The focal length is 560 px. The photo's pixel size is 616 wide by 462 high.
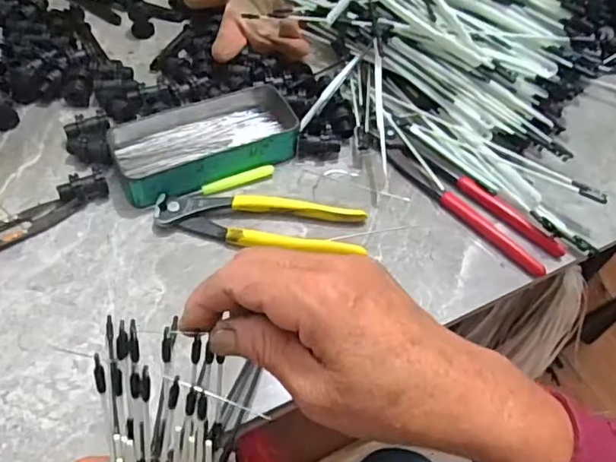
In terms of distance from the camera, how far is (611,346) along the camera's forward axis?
132.1cm

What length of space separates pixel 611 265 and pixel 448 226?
1.303 m

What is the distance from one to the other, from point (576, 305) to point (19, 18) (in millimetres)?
785

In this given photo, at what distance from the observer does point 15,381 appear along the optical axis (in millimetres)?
368

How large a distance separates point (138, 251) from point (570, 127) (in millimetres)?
433

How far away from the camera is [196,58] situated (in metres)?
0.560

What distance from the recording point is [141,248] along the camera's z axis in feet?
1.428

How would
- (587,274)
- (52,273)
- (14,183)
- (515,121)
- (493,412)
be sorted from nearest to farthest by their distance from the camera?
(493,412), (52,273), (14,183), (515,121), (587,274)

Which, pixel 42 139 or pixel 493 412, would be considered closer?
pixel 493 412

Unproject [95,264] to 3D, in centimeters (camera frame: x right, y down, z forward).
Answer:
(-16.1, 2.5, 42.4)

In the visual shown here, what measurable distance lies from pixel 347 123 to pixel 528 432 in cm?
34.7

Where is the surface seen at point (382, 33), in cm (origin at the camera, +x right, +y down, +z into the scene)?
(7.0, -18.7, 53.0)

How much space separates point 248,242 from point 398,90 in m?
0.245

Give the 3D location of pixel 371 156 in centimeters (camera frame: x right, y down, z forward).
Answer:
(5.8, -6.8, 51.1)

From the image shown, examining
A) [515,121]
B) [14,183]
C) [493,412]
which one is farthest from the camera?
[515,121]

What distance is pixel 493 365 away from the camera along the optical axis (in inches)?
9.36

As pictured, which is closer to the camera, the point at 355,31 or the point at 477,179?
the point at 477,179

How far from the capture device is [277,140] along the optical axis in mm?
479

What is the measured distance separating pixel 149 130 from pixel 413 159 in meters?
0.233

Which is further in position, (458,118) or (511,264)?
(458,118)

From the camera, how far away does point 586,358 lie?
1335mm

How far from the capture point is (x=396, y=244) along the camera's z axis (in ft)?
1.488

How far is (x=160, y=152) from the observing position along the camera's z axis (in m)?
0.485
